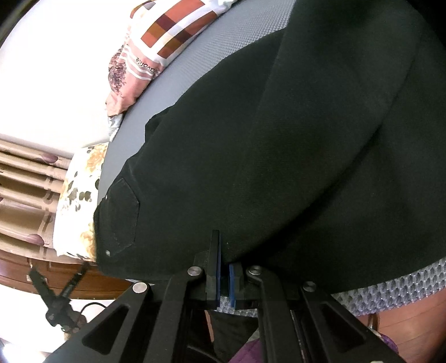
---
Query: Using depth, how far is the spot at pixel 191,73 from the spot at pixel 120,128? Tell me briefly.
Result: Estimated: 45.2 centimetres.
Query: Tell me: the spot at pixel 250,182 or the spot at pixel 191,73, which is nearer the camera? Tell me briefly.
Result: Going with the spot at pixel 250,182.
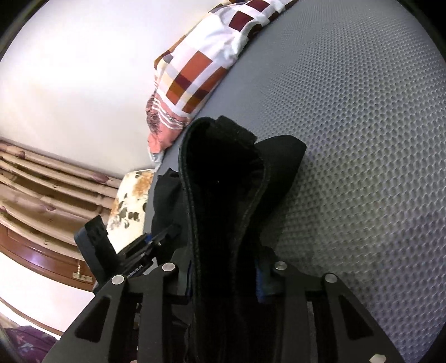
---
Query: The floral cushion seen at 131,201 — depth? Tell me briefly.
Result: I'd estimate 93.6 centimetres.
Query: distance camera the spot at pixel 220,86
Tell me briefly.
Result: Its depth is about 37.8 centimetres.
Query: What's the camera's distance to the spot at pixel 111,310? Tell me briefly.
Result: The camera is 4.5 centimetres from the spot at pixel 111,310.
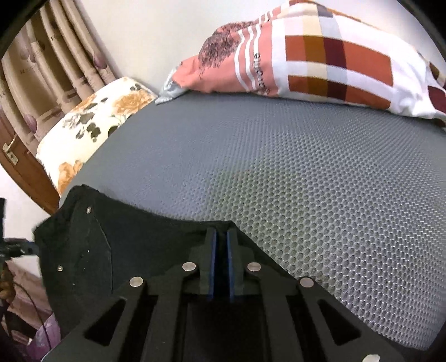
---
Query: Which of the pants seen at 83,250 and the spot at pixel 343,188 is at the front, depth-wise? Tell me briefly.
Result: It looks like the spot at pixel 343,188 is nearer.
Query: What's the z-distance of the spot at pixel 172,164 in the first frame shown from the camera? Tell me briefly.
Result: It's 18.8 centimetres away.
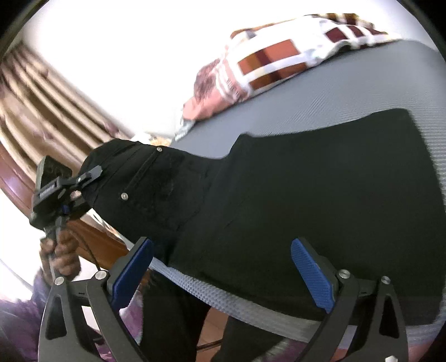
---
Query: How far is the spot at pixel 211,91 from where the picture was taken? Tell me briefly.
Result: Its depth is about 49.0 centimetres.
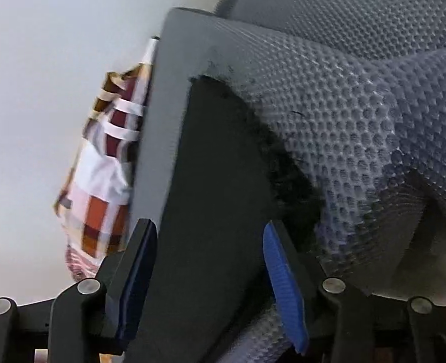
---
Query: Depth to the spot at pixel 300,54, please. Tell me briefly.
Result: Around 16.5 centimetres.
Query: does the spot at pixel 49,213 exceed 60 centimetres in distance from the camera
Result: Yes.
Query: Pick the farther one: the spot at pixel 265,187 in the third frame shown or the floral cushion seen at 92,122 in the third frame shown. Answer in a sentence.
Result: My answer is the floral cushion seen at 92,122 in the third frame shown.
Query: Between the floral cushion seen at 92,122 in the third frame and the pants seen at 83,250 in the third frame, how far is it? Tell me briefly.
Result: My estimate is 63.3 centimetres.
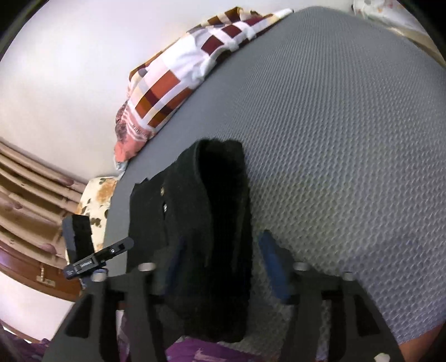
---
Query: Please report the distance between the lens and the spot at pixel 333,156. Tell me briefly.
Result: Looks like 12.0 centimetres.
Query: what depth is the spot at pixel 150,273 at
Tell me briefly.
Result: I'd say 7.5 centimetres.
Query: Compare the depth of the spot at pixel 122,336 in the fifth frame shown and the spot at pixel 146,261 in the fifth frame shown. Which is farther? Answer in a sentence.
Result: The spot at pixel 146,261 in the fifth frame shown is further away.
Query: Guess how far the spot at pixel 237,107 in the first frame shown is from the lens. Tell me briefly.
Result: I'd estimate 14.5 centimetres.
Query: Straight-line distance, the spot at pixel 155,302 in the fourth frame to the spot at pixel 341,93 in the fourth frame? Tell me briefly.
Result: ~50.5 centimetres
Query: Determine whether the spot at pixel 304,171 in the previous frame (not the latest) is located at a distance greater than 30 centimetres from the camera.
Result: No.
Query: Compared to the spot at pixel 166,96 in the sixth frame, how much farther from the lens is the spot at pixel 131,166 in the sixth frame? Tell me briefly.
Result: Around 24.8 centimetres deeper.
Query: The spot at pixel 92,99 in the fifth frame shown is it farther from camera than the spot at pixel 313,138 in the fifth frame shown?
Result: Yes.
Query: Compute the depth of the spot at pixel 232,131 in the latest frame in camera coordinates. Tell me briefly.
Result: About 22.8 centimetres from the camera.
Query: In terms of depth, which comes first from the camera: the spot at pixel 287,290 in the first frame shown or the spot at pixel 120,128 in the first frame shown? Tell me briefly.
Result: The spot at pixel 287,290 in the first frame shown.
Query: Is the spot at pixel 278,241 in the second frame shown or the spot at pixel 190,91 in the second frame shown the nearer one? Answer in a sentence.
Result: It looks like the spot at pixel 278,241 in the second frame shown is nearer.
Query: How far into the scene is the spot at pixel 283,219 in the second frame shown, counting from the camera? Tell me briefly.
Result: Roughly 14.6 centimetres.
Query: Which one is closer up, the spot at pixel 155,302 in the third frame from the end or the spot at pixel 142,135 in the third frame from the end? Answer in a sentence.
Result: The closer one is the spot at pixel 155,302 in the third frame from the end.
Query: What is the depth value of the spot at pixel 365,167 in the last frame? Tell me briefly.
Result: Depth: 9.7 centimetres.
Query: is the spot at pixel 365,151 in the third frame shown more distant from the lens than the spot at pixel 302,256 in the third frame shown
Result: Yes.
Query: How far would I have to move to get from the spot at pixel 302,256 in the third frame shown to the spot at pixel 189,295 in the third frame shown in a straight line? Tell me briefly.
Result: Roughly 9.1 centimetres.
